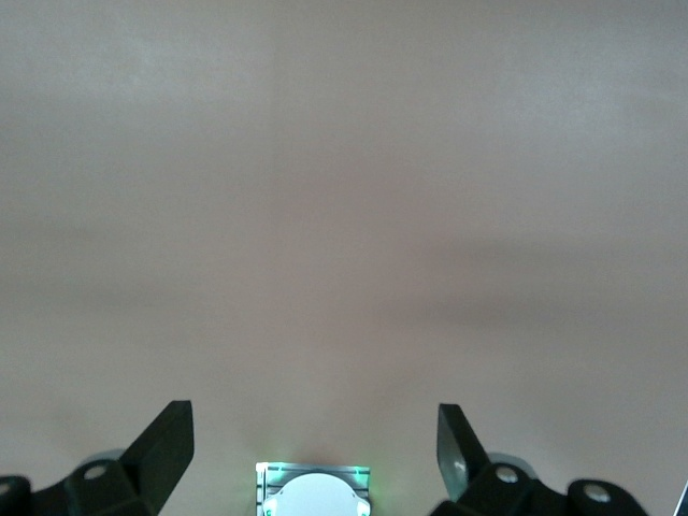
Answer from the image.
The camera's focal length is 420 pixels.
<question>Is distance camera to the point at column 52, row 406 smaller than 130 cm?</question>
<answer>yes</answer>
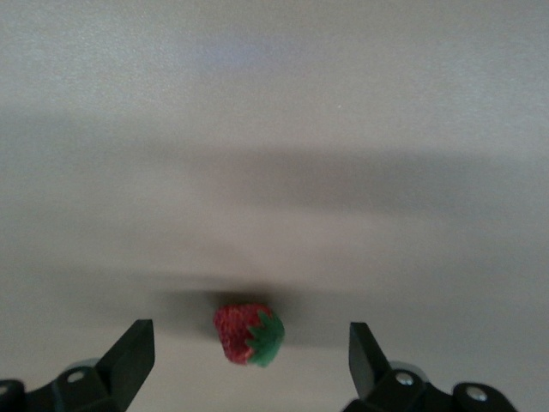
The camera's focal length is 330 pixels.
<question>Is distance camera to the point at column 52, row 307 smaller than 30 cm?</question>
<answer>yes</answer>
